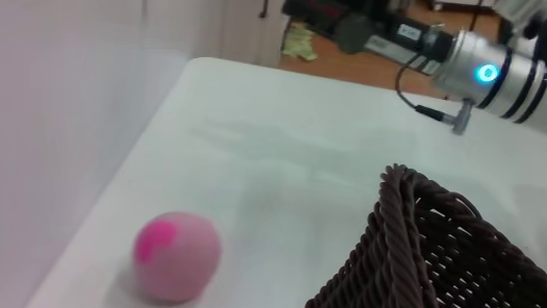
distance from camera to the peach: 44 centimetres.
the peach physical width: 6 centimetres.
